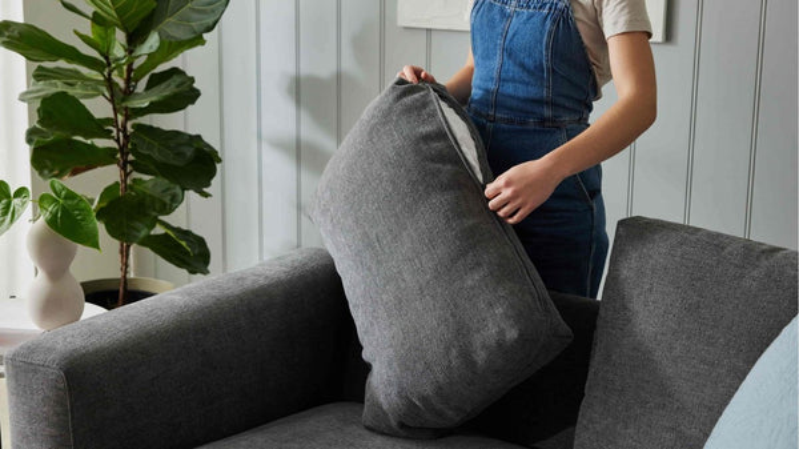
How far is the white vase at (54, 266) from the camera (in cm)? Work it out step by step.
Edge pixels: (43, 219), (42, 329)
Actual size ≈ 22.9 cm
Size in the image = √((43 - 42)² + (329 - 219)²) = 110 px
Focal length ≈ 1040 px
Depth = focal length × actual size / size in the image = 1040 × 22.9 / 110 = 216.5 cm
